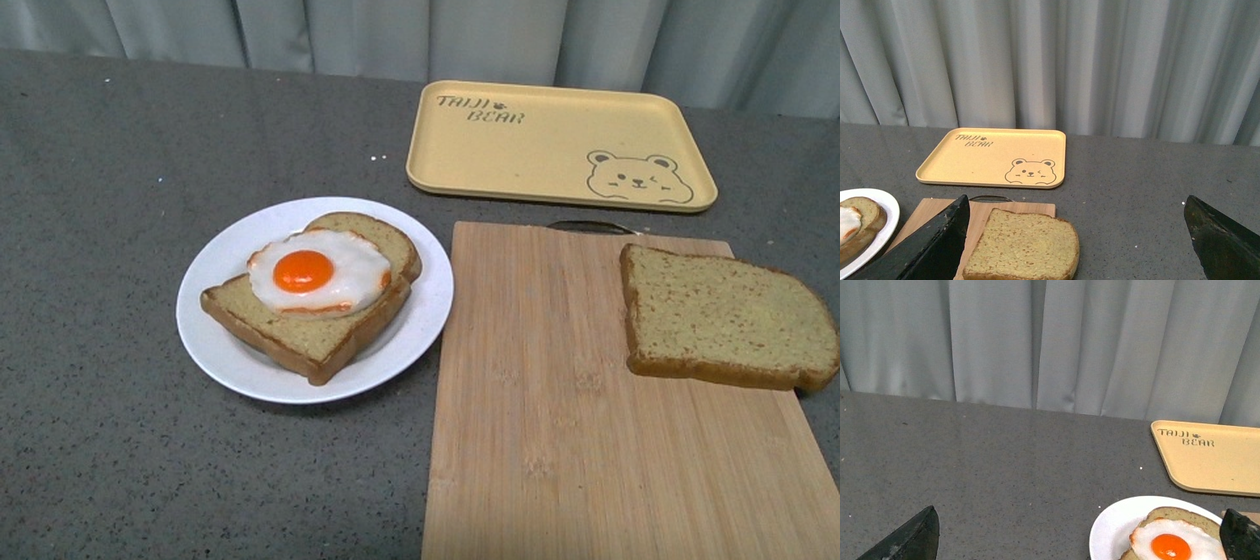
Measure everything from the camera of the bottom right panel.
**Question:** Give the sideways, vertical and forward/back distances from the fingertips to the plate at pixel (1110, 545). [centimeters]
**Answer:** right: 6.8 cm, down: 23.1 cm, forward: 22.2 cm

